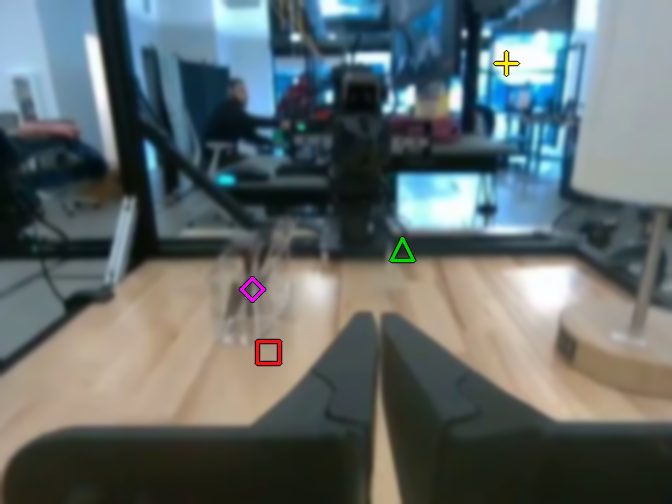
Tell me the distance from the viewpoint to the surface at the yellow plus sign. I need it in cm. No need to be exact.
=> 482
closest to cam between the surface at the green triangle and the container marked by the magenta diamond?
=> container marked by the magenta diamond
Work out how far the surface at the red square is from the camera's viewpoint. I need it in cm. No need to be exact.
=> 50
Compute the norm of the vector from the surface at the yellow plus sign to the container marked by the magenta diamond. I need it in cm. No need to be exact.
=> 514
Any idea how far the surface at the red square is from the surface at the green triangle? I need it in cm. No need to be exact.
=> 37
